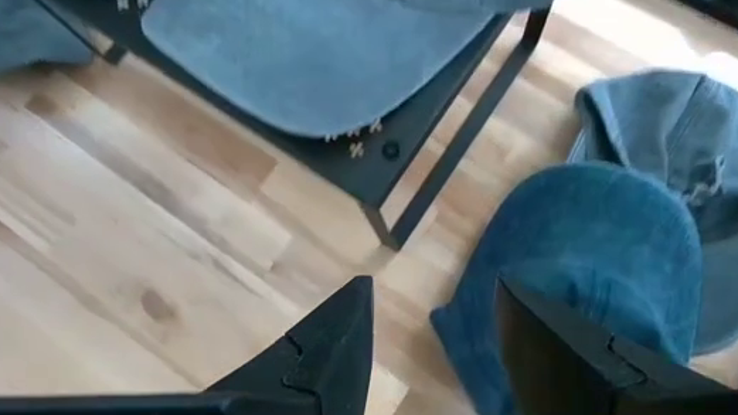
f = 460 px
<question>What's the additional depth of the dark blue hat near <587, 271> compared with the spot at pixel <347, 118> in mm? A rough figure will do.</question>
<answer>Close to 73 mm.</answer>
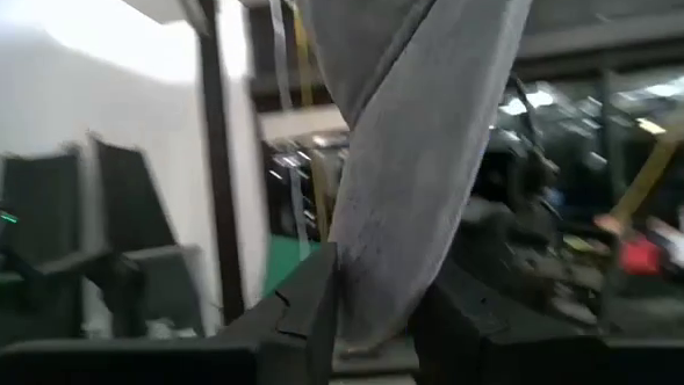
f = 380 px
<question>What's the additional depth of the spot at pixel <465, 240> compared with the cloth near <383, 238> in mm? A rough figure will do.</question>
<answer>Close to 156 mm.</answer>
